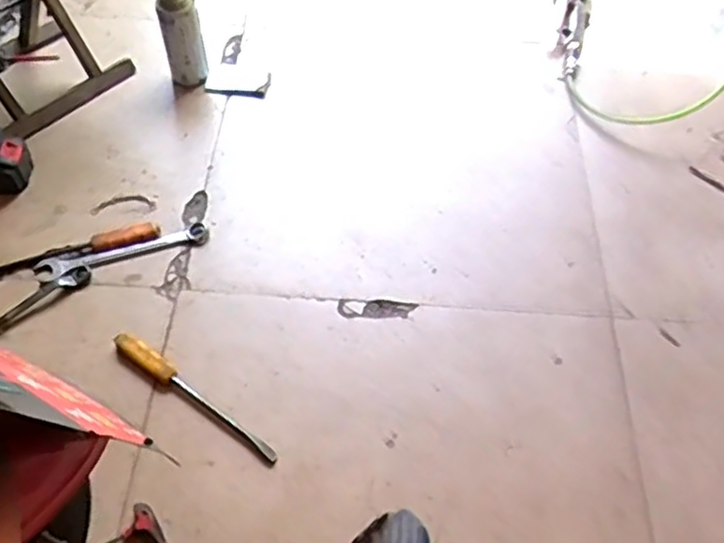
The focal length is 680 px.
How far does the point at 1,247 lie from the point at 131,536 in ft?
1.568

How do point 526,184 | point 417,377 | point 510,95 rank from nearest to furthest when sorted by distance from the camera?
1. point 417,377
2. point 526,184
3. point 510,95

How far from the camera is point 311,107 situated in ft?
3.894

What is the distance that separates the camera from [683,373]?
905 millimetres

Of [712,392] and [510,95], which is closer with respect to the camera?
[712,392]

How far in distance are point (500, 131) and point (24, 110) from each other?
2.634ft

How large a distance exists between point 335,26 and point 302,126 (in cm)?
20.7

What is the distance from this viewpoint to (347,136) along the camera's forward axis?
116.3 cm

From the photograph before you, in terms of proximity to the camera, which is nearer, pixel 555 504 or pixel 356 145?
pixel 555 504

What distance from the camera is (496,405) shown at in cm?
85.1

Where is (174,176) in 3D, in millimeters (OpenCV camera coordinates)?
(-293, -148, 1064)

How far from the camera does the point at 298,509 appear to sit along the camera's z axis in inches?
30.22

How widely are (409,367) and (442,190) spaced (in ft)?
0.973

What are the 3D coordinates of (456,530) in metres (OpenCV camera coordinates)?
(0.106, 0.289, 0.762)

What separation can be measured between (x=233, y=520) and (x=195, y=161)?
0.573 meters

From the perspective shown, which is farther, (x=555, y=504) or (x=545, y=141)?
(x=545, y=141)

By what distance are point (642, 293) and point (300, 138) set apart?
60.3 cm

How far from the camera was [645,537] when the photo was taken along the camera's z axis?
764mm

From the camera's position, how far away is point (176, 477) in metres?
0.784

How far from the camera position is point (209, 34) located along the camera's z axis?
128.2 cm

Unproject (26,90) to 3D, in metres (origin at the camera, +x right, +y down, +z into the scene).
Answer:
(-0.564, -0.304, 1.145)

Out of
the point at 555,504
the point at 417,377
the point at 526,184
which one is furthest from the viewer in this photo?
the point at 526,184

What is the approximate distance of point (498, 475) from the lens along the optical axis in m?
0.804
